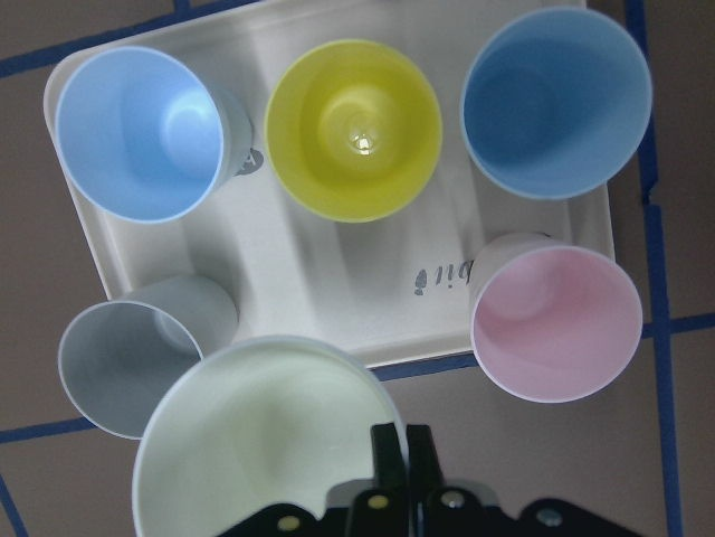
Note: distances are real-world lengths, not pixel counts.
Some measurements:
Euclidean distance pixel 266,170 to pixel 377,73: 3.7 inches.
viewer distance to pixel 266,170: 12.1 inches.
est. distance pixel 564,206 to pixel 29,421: 15.2 inches.
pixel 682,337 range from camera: 12.6 inches.
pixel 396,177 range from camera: 10.7 inches.
